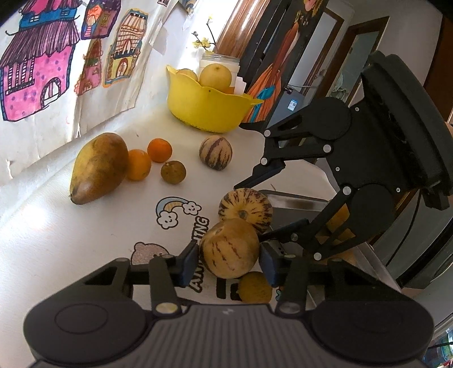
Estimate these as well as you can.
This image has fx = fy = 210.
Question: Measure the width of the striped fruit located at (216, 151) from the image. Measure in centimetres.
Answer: 5 cm

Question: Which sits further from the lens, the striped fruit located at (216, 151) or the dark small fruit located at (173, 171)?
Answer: the striped fruit

